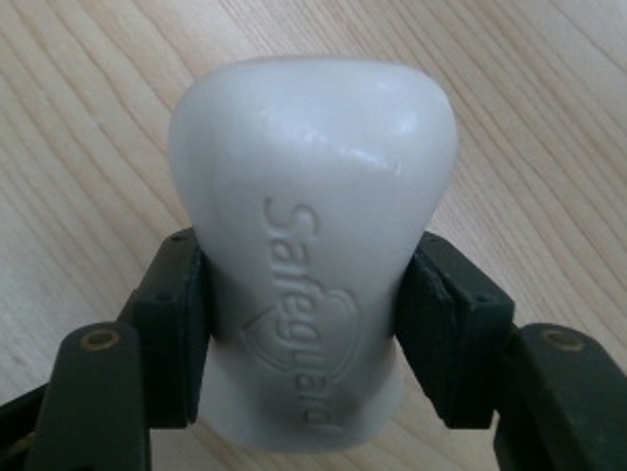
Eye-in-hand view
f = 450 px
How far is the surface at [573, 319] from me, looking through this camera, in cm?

14.8 cm

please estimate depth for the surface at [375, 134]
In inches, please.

2.8 in

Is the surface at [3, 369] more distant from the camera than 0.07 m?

yes

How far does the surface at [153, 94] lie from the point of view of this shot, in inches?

5.0 in

